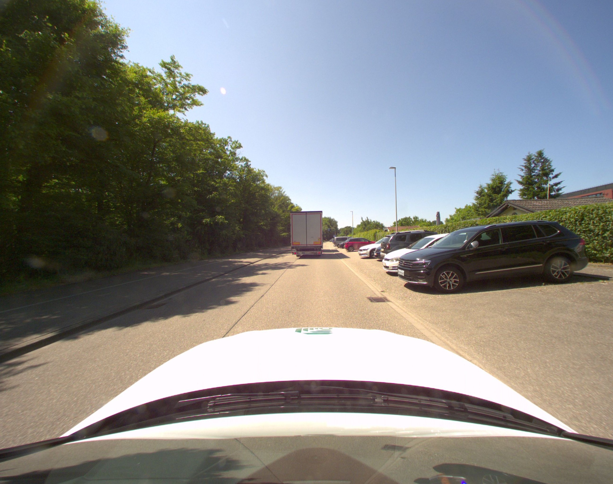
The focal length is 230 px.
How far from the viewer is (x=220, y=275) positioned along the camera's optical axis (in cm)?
1106

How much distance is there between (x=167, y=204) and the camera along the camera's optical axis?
1358 cm

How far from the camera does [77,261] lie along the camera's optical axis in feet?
32.3

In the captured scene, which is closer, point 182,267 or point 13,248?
point 13,248

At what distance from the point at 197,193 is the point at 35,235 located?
48.6 feet

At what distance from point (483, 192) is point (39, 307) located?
46.0m

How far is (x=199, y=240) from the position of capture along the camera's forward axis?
2045cm

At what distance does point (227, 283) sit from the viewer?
8.66m

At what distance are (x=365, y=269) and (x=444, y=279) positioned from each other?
4.87 metres

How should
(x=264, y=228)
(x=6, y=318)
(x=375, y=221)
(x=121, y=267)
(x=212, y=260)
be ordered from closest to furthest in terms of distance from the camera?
1. (x=6, y=318)
2. (x=121, y=267)
3. (x=212, y=260)
4. (x=264, y=228)
5. (x=375, y=221)

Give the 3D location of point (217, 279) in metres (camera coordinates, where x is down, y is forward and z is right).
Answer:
(1.65, 9.80, -3.98)

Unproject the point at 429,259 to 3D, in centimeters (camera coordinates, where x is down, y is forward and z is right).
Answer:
(46, 576, 299)

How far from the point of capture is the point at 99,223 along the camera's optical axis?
1077cm

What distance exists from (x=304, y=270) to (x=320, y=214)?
7963 mm

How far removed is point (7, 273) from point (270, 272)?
9.62m

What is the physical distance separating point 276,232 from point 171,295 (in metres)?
44.9

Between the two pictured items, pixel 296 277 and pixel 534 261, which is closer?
pixel 534 261

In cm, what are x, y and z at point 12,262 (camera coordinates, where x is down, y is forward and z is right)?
(83, 872, -1133)

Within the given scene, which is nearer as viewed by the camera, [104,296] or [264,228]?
[104,296]

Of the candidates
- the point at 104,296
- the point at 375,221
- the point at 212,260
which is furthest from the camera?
the point at 375,221

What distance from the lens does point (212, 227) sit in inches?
830

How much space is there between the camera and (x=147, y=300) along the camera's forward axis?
6418 millimetres

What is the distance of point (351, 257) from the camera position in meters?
17.2
